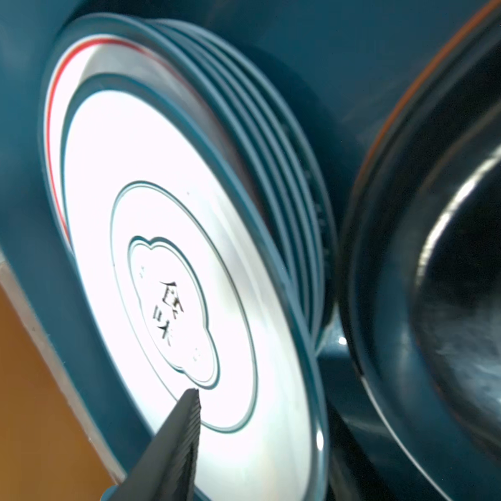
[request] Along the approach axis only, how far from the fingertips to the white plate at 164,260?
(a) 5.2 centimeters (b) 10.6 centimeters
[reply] (a)
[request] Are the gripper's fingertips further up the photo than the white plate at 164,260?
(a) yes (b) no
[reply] (b)
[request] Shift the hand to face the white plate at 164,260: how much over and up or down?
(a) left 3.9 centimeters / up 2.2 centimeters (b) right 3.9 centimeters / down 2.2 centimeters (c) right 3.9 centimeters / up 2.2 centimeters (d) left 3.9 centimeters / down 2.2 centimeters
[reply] (a)
